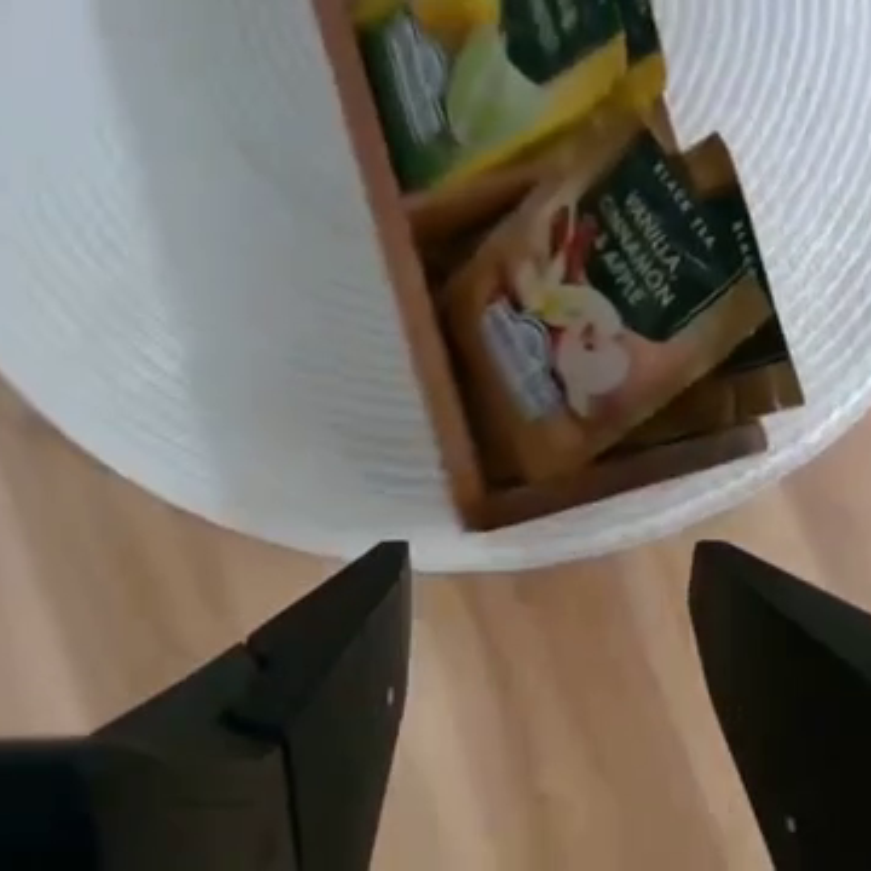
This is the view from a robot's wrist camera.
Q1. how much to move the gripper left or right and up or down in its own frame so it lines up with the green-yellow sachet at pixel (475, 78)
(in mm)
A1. left: 15 mm, up: 72 mm

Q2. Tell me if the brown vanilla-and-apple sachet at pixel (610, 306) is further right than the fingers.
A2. yes

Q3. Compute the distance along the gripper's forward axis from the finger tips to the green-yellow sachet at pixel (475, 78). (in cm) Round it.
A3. 12 cm

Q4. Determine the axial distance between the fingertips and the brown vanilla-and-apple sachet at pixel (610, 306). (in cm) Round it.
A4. 8 cm

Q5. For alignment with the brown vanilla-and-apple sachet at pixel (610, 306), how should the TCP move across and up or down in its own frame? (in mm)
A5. right: 17 mm, up: 20 mm

